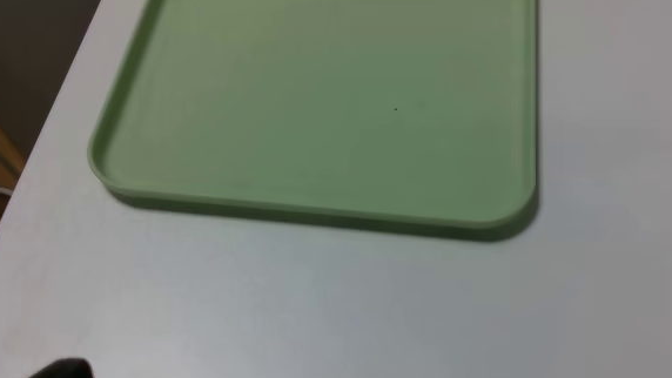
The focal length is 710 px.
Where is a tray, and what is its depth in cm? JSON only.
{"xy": [336, 94], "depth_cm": 45.8}
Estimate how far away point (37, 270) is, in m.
0.398
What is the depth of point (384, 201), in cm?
41.6
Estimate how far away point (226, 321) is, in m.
0.381
